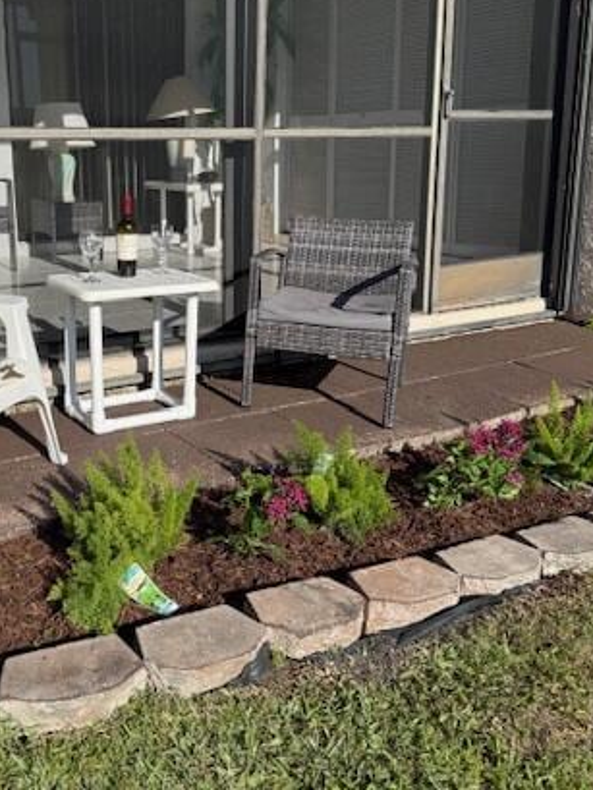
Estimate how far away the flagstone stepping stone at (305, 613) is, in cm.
197.5
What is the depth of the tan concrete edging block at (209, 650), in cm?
183.6
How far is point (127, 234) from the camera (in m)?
3.27
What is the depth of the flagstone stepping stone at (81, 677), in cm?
172.5
